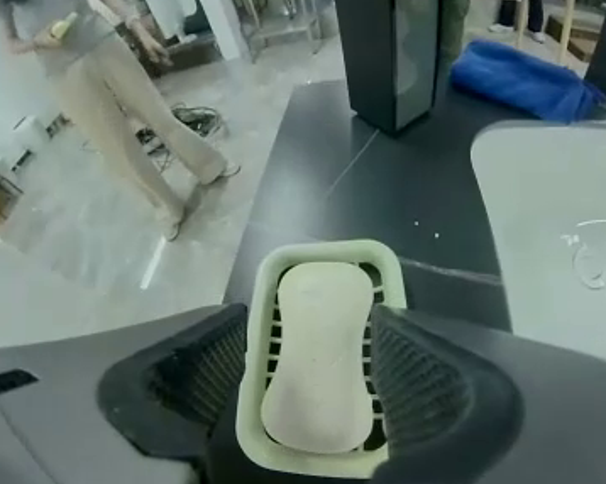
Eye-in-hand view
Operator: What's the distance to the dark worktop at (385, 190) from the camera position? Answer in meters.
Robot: About 0.20 m
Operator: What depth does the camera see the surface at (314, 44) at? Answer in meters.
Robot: About 2.01 m
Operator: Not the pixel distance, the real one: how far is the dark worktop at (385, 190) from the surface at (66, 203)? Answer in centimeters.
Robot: About 283 cm
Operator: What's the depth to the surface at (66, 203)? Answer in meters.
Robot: About 1.88 m
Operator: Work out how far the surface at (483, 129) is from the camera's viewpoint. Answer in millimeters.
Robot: About 202 mm
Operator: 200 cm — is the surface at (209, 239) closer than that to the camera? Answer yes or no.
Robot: Yes
